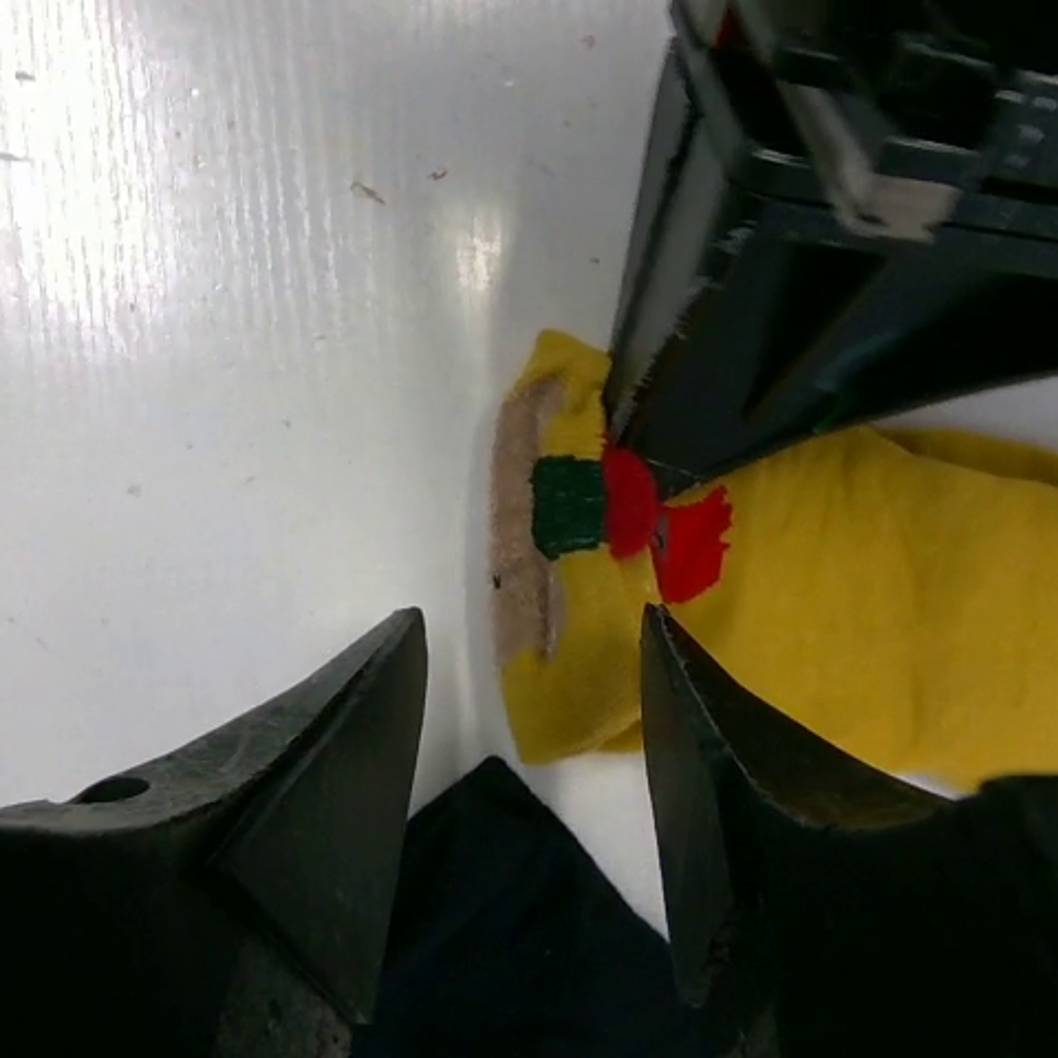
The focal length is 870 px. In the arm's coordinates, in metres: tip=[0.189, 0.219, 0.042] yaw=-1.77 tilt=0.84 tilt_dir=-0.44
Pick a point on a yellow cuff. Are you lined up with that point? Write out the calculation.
Yellow cuff: pixel (576, 549)
Spot straight below the gripper: (513, 617)
Offset right in the picture ≈ 0.009 m
Offset up in the picture ≈ 0.014 m
Picture right, in the arm's axes = (cos(yaw), sin(yaw)) = (cos(-1.77), sin(-1.77)) = (-0.198, -0.980)
Picture up, in the arm's axes = (-sin(yaw), cos(yaw)) = (0.980, -0.198)
Move = offset right · picture right + offset up · picture up = 0.009 · (-0.198, -0.980) + 0.014 · (0.980, -0.198) = (0.012, -0.012) m
Goal = tip + move = (0.189, 0.219) + (0.012, -0.012) = (0.201, 0.207) m
Length of the move = √(0.012² + (-0.012)²) = 0.017 m
Lined up (within 0.02 m)? 0.017 < 0.02, so yes
